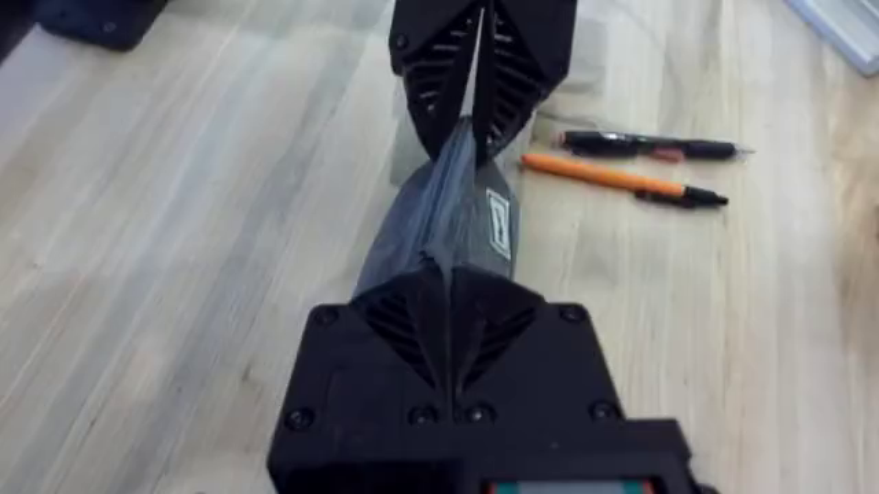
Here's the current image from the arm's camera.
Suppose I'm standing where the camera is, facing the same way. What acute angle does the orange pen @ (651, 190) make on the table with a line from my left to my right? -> about 12 deg
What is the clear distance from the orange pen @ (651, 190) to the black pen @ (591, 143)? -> about 1.1 cm
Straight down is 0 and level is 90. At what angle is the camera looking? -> about 24 deg
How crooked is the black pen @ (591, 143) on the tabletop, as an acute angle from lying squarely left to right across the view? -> about 2 deg
